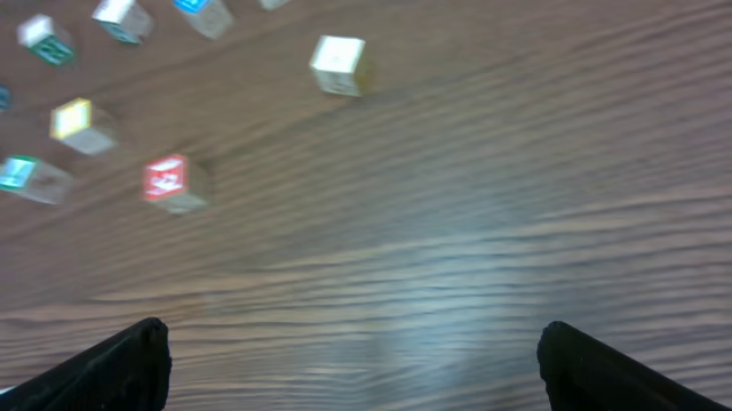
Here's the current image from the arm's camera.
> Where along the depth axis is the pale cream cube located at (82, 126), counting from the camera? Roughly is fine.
0.30 meters
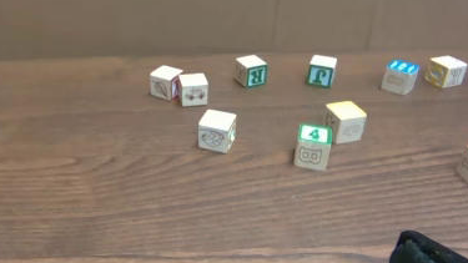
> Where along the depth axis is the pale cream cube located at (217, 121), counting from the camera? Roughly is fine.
0.40 meters
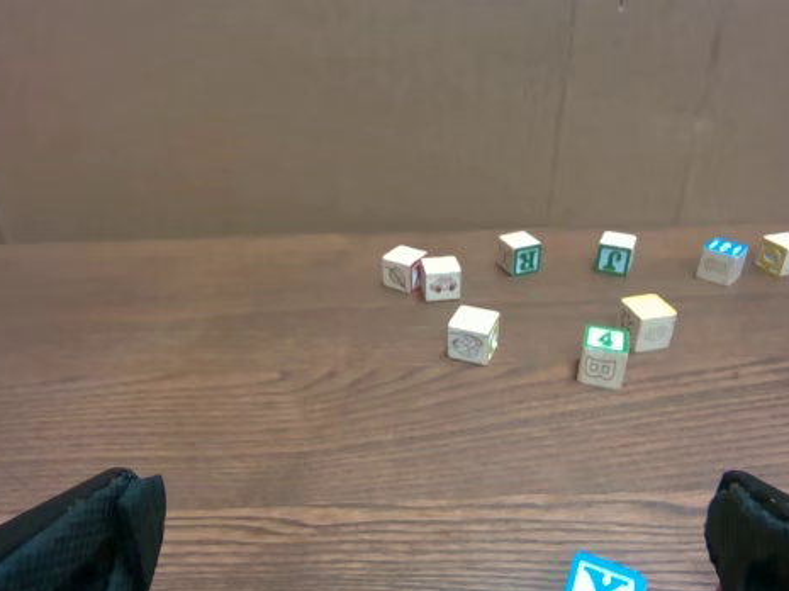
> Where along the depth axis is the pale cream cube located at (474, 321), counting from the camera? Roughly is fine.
0.40 meters
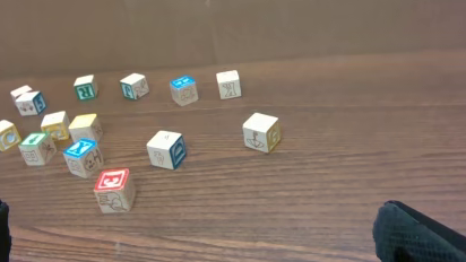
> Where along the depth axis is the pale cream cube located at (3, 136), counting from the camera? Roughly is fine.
0.50 meters
